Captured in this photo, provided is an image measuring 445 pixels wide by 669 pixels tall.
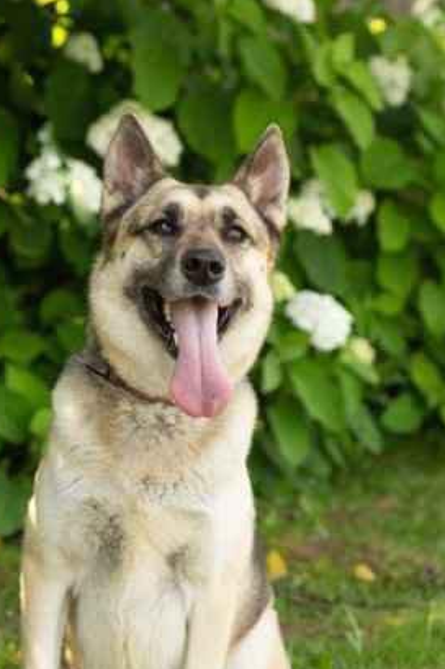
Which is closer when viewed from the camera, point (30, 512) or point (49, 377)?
point (30, 512)

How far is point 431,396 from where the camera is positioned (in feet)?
20.6

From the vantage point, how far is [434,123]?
5.95 m

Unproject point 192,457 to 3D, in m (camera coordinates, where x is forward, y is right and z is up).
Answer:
(3.12, -0.07, -0.28)

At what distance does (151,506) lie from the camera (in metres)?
3.04

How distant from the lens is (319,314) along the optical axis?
17.8ft

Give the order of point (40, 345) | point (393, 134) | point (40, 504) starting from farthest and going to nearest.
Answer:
point (393, 134) > point (40, 345) > point (40, 504)

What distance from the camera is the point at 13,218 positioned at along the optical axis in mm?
5229

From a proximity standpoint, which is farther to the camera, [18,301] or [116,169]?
[18,301]

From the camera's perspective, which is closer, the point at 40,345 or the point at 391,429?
the point at 40,345

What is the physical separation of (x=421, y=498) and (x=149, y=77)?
2237 millimetres

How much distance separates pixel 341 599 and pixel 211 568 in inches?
75.7

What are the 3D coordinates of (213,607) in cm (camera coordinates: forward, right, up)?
(310, -2, -61)

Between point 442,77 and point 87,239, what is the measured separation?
5.97 ft

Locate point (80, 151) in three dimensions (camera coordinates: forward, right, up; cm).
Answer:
(529, -55, 71)

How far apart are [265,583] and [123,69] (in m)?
2.64

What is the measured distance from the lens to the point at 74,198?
16.4 ft

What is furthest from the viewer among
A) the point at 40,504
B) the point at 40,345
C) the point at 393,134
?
the point at 393,134

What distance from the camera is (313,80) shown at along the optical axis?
5.63 m

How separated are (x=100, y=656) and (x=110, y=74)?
9.59 feet

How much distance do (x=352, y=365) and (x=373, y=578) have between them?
3.14 feet

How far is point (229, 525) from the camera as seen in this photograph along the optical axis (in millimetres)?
3115

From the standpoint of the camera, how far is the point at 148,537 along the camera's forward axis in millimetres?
3047
